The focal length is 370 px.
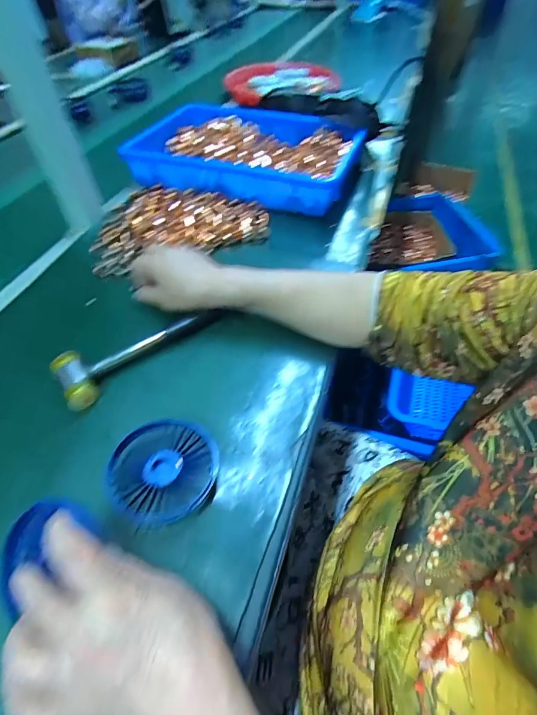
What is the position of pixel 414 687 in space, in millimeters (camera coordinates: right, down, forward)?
(75, 169, 189)

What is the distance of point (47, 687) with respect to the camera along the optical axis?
0.204m

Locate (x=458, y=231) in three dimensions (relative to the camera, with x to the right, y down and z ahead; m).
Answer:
(0.853, -0.566, 1.656)

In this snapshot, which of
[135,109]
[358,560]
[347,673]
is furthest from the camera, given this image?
[135,109]

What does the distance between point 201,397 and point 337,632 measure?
22.7 centimetres

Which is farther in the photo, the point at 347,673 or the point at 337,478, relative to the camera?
the point at 337,478

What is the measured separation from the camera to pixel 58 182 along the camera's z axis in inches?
20.15

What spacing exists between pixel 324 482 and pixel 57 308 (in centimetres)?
46.1

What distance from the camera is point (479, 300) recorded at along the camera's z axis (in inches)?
11.43

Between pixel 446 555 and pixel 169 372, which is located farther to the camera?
pixel 169 372

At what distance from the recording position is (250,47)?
6.347ft

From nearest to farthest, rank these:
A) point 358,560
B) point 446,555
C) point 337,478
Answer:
point 446,555 < point 358,560 < point 337,478

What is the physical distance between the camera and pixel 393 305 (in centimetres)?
35.9

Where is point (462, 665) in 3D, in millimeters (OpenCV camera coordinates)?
(98, 155, 185)

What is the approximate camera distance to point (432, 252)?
1366 mm

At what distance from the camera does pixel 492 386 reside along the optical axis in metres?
0.263

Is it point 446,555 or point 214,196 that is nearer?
point 446,555

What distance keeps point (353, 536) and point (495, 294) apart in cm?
24.4

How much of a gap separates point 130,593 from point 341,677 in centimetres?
18.1

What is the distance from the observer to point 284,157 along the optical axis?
643mm

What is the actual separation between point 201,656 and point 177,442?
155 millimetres

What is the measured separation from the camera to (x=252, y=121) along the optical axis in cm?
67.2

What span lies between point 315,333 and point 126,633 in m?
0.297
